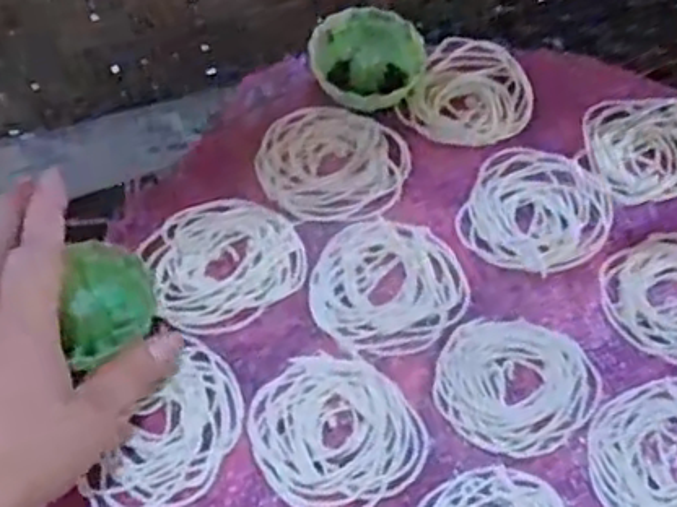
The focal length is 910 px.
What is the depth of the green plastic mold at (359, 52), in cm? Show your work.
Opposite edges: (309, 59), (427, 59)
Physical size ≈ 6.5 cm
Apparent size = 427 - 309 = 118 px
Depth = focal length * physical size / apparent size = 910 * 6.5 / 118 = 50.1 cm
